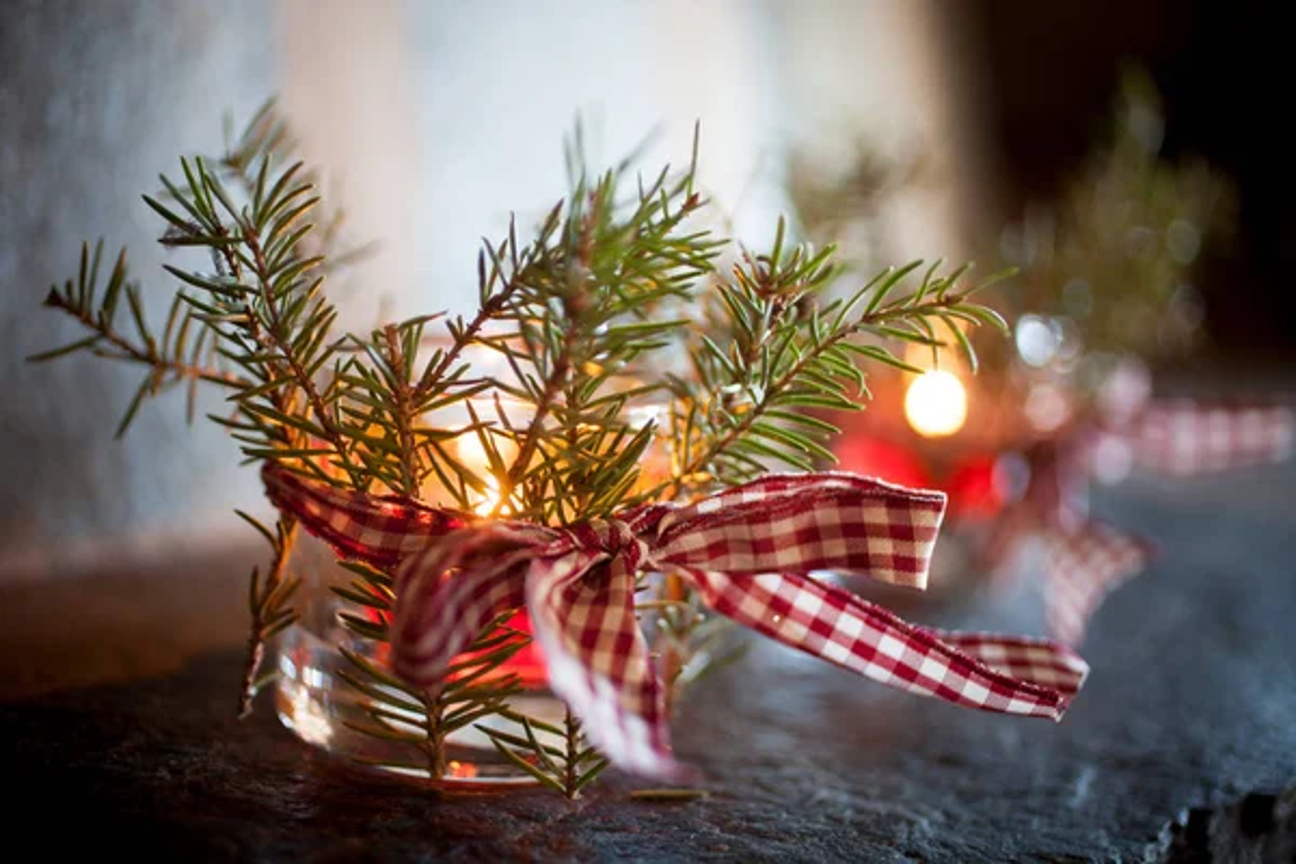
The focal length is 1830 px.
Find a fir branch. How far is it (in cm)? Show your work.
Pixel: (793, 361)
Edge pixels: (642, 495), (962, 271)
Size in the image = sqrt((962 - 642)^2 + (495 - 271)^2) = 391 px
Physical size ≈ 7.5 cm
Depth = focal length * physical size / size in the image = 1830 * 7.5 / 391 = 35.1 cm
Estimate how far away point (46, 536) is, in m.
0.48
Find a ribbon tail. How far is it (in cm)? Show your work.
Pixel: (901, 644)
Edge pixels: (690, 575), (1074, 692)
Size in the image = sqrt((1074 - 690)^2 + (692 - 575)^2) = 401 px
Physical size ≈ 7.7 cm
Depth = focal length * physical size / size in the image = 1830 * 7.7 / 401 = 35.1 cm
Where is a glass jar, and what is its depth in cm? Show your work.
Pixel: (374, 703)
Edge pixels: (284, 631), (534, 783)
Size in the image = sqrt((534 - 284)^2 + (783 - 631)^2) = 293 px
Physical size ≈ 5.9 cm
Depth = focal length * physical size / size in the image = 1830 * 5.9 / 293 = 36.8 cm
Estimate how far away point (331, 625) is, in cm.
37.2
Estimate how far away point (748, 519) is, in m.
0.34
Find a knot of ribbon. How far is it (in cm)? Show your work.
Pixel: (716, 560)
Edge pixels: (268, 495), (1078, 657)
Size in the image = sqrt((1078 - 268)^2 + (657 - 495)^2) = 826 px
Physical size ≈ 15.4 cm
Depth = focal length * physical size / size in the image = 1830 * 15.4 / 826 = 34.1 cm
